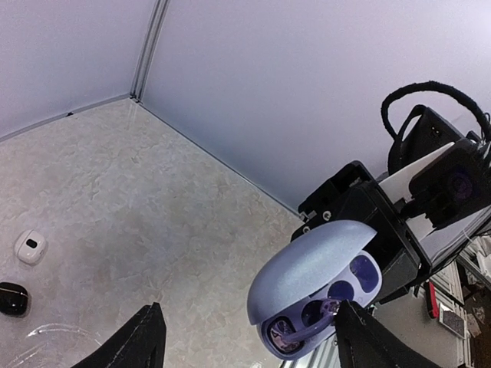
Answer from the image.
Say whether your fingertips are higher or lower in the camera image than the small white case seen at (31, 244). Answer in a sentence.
In the camera image, the fingertips appear lower than the small white case seen at (31, 244).
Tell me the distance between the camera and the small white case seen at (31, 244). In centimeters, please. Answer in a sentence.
Looking through the camera, the small white case seen at (31, 244) is about 30.6 centimetres away.
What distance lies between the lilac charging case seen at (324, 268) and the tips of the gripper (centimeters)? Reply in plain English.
Distance from the fingertips to the lilac charging case seen at (324, 268): 3.4 centimetres.
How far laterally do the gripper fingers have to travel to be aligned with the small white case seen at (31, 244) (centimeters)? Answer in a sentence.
Taken left-right from the claw, the small white case seen at (31, 244) is located 31.7 centimetres left.
